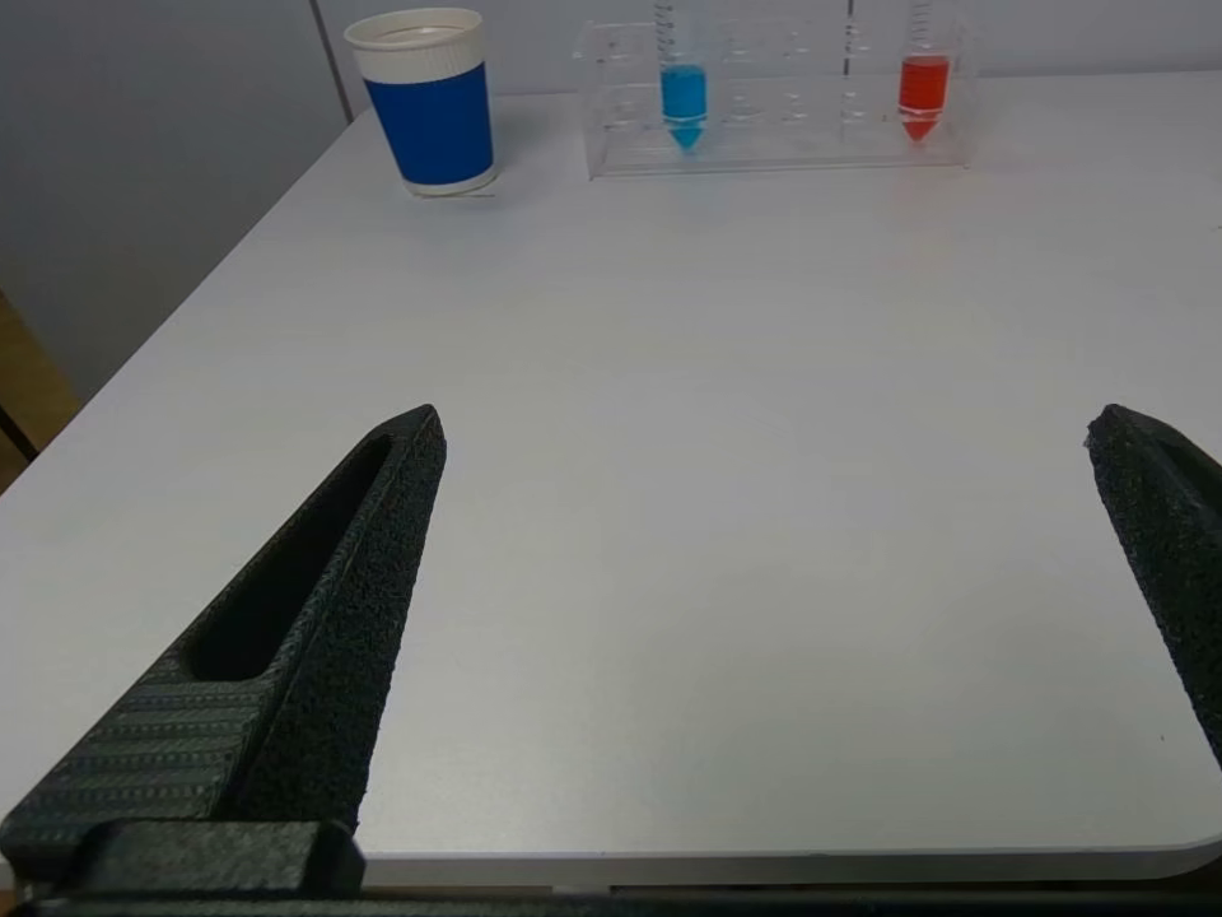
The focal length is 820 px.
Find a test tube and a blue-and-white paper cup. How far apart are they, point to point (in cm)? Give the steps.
Test tube: pixel (927, 65), depth ~ 50.1 cm
Blue-and-white paper cup: pixel (418, 46), depth ~ 45.4 cm
Difference across the image ~ 29.7 cm
Depth difference = 50.1 - 45.4 = 4.7 cm
Total distance = sqrt(difference across the image**2 + depth difference**2) = sqrt(29.7**2 + 4.7**2) = 30.1 cm
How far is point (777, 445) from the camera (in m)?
0.326
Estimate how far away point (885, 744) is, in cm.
22.9
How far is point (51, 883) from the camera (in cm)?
6.0
